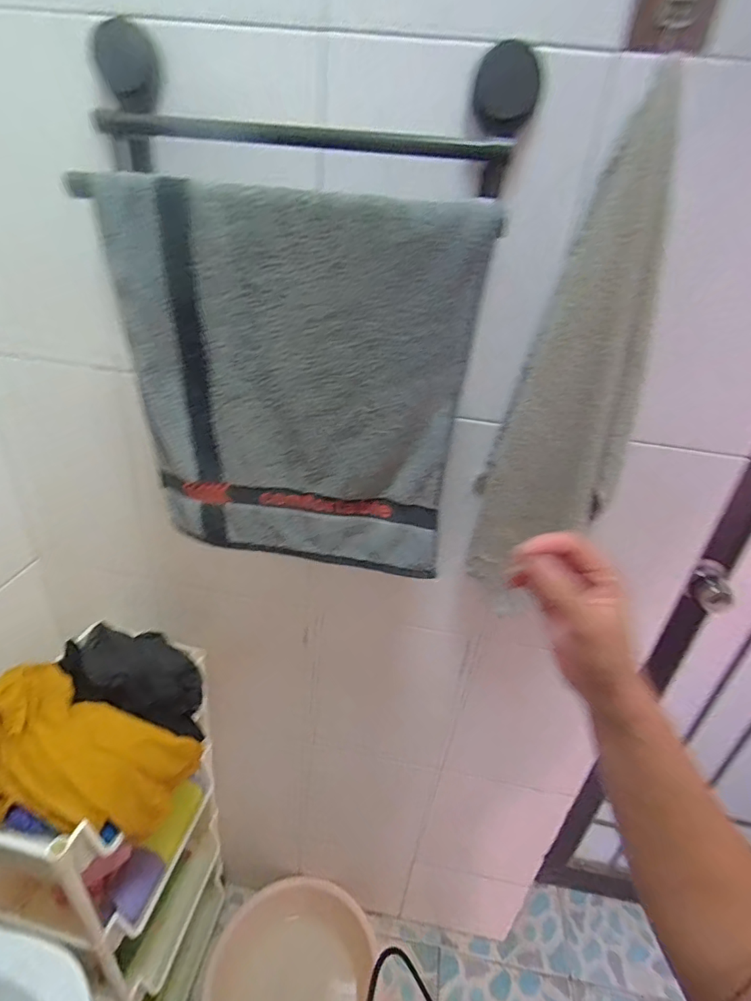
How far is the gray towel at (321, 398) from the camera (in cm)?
47.0
